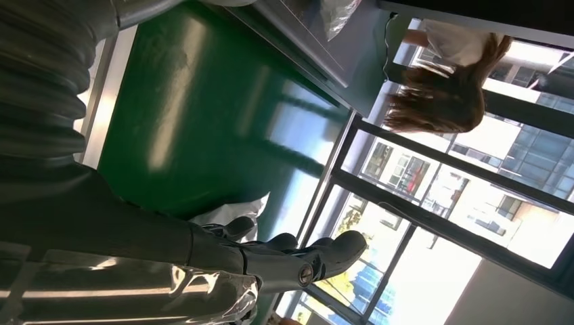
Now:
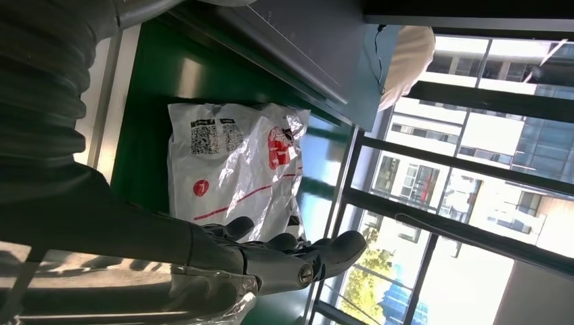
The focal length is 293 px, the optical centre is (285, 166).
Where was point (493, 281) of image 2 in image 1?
[460, 274]
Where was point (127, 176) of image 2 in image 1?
[123, 131]
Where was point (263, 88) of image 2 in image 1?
[266, 59]
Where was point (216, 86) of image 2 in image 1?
[220, 53]
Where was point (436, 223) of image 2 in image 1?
[418, 215]
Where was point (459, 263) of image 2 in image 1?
[432, 255]
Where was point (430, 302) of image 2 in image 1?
[398, 287]
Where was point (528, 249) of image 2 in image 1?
[498, 250]
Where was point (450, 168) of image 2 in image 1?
[440, 164]
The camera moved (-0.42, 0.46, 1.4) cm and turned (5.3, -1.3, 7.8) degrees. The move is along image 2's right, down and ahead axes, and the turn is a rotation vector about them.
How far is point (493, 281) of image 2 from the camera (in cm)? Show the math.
In image 1: (460, 274)
Lens distortion: small
Corrected for the turn = (460, 274) rotated by (-5.3, 1.3, -7.8) degrees = (491, 281)
Disparity in x = 491 - 493 = -2 px, too small to triangulate
Depth ≈ 283.2 cm
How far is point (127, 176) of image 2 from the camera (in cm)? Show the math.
In image 1: (123, 131)
Lens distortion: small
Corrected for the turn = (123, 131) rotated by (-5.3, 1.3, -7.8) degrees = (131, 180)
Disparity in x = 131 - 127 = 4 px, too small to triangulate
Depth ≈ 31.3 cm
